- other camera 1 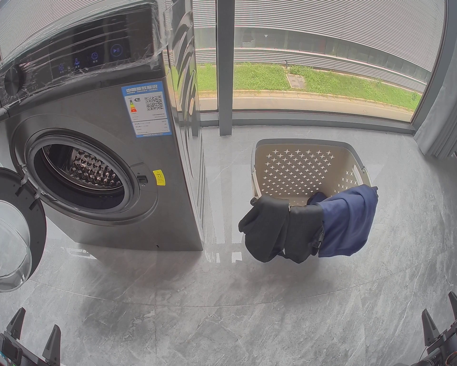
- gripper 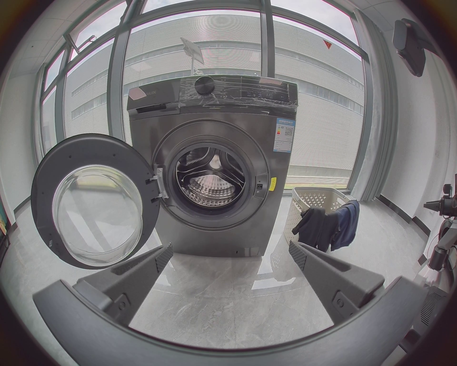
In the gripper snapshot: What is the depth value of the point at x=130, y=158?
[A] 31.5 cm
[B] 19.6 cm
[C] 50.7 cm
[A] 31.5 cm
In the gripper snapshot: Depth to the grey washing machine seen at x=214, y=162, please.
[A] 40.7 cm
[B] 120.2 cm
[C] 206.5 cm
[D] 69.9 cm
[D] 69.9 cm
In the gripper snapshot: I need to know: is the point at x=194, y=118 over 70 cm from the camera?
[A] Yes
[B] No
[B] No
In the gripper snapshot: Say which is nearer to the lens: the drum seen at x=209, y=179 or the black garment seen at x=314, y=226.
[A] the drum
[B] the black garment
[B] the black garment
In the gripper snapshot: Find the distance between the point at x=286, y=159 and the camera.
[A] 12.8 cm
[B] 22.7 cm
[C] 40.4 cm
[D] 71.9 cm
[C] 40.4 cm
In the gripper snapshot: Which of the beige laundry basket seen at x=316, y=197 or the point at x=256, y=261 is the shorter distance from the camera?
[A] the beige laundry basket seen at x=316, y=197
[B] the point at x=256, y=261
[B] the point at x=256, y=261
